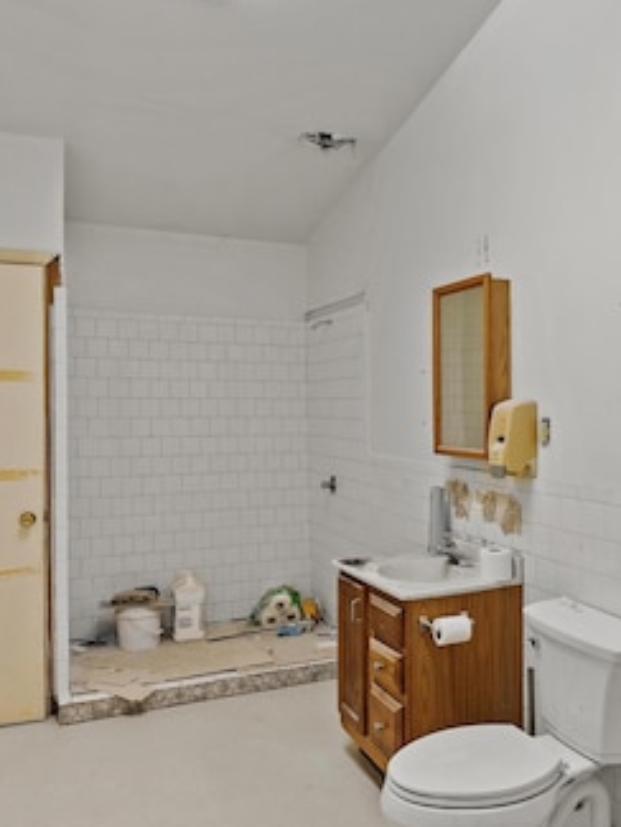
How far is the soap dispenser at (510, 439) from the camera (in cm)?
258.2
